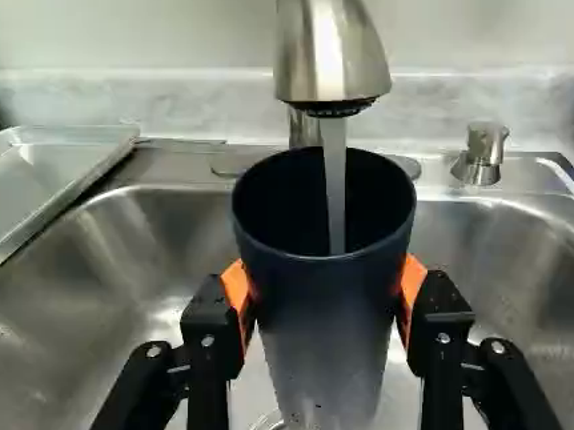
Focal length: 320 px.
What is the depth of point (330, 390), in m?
0.156
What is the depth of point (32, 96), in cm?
47.5
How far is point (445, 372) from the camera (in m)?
0.111
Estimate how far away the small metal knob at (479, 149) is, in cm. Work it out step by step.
Real size ≈ 7.2 cm
Edges: (473, 185), (485, 121)
Size in the image = sqrt((485 - 473)^2 + (185 - 121)^2) = 65 px
Distance from the camera = focal length * real size / size in the image = 320 * 7.2 / 65 = 35.4 cm
